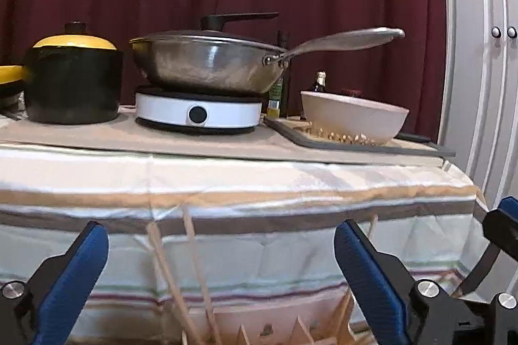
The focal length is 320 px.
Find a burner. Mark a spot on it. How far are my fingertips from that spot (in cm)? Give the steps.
Where the fingertips would meet: pixel (221, 223), depth: about 13.1 cm
Burner: pixel (160, 109), depth: about 52.6 cm
Ahead = object depth - fingertip depth = 52.6 - 13.1 = 39.5 cm
Right of the fingertips: about -10.4 cm
Down from the fingertips: about -8.9 cm
Distance = sqrt(ahead^2 + right^2 + down^2) = sqrt(39.5^2 + (-10.4)^2 + (-8.9)^2) = 41.8 cm
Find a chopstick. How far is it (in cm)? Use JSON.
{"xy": [195, 247], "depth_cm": 42.2}
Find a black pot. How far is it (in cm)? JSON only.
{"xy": [73, 82], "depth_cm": 52.0}
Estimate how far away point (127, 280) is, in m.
0.422
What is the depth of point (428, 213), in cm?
47.3
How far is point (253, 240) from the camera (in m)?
0.432
